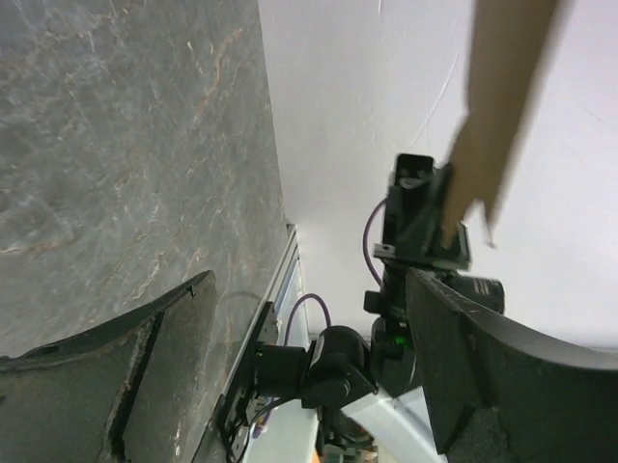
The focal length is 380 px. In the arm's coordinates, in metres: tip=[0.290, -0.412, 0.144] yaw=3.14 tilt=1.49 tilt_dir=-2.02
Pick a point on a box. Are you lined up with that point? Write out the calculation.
Box: at (492, 106)
Where the gripper would land if lowered straight down: (22, 289)
Error right in the picture ≈ 0.025 m
Error up in the picture ≈ 0.083 m
Picture right, in the arm's axes = (cos(yaw), sin(yaw)) = (cos(3.14), sin(3.14)) = (-1.000, 0.002)
Picture up, in the arm's axes = (-sin(yaw), cos(yaw)) = (-0.002, -1.000)
Move = error right × picture right + error up × picture up = 0.025 × (-1.000, 0.002) + 0.083 × (-0.002, -1.000) = (-0.025, -0.083) m
New position = tip + move = (0.290, -0.412) + (-0.025, -0.083) = (0.265, -0.495) m
Length of the move = √((-0.025)² + (-0.083)²) = 0.087 m
Lined up (within 0.02 m)? 0.087 ≥ 0.02, so no
